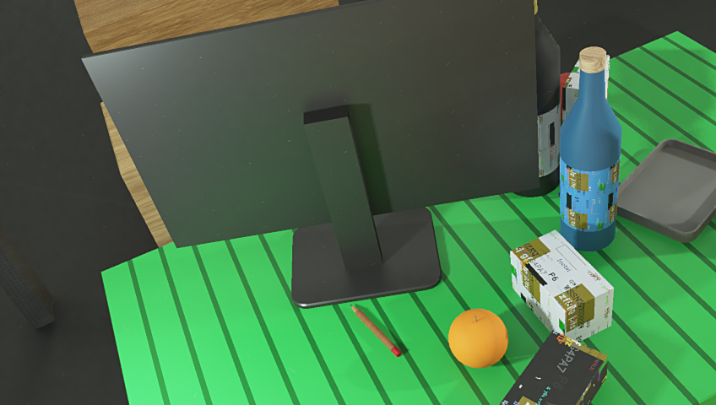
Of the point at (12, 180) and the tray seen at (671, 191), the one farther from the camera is the point at (12, 180).
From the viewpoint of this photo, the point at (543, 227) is 110.6 cm away.
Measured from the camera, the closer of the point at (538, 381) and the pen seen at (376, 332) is the point at (538, 381).
